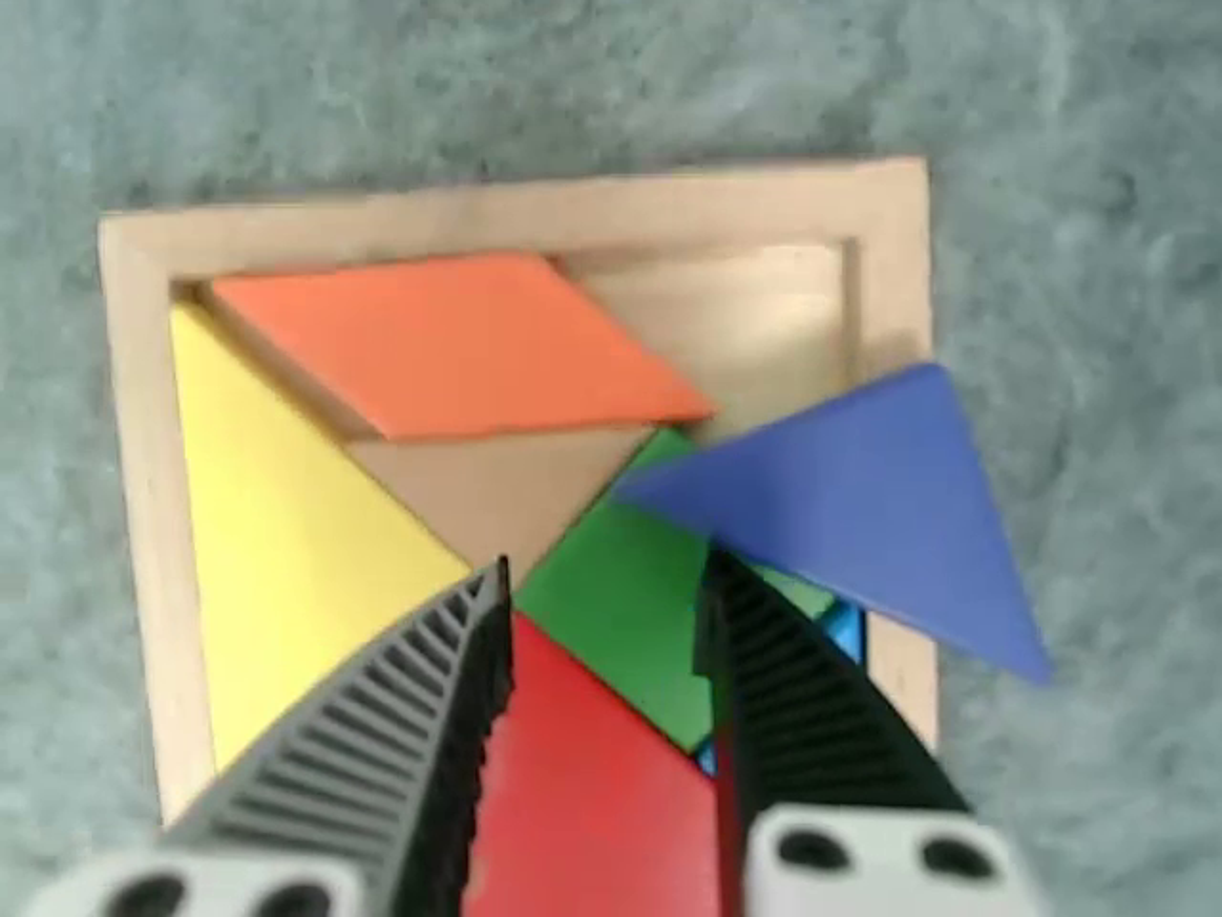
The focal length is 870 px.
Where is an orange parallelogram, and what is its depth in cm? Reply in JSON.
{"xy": [461, 344], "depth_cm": 12.5}
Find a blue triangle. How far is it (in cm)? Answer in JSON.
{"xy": [860, 505], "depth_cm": 12.1}
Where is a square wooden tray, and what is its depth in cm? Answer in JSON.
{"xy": [134, 383], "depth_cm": 12.9}
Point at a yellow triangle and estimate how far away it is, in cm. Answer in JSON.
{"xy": [289, 537], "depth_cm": 12.9}
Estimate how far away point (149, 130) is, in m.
0.135
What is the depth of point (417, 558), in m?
0.128
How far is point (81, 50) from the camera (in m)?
0.135
